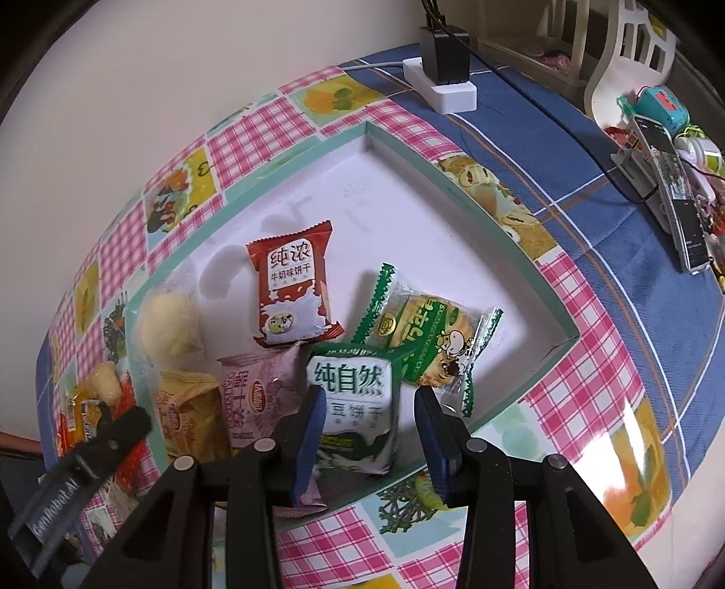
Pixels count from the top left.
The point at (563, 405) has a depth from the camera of 14 cm.
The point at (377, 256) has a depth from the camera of 19 cm.
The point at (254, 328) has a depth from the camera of 19 cm.
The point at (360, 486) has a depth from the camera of 14 cm.
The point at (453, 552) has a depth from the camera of 12 cm.
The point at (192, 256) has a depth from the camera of 21 cm.
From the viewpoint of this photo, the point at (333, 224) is 20 cm away.
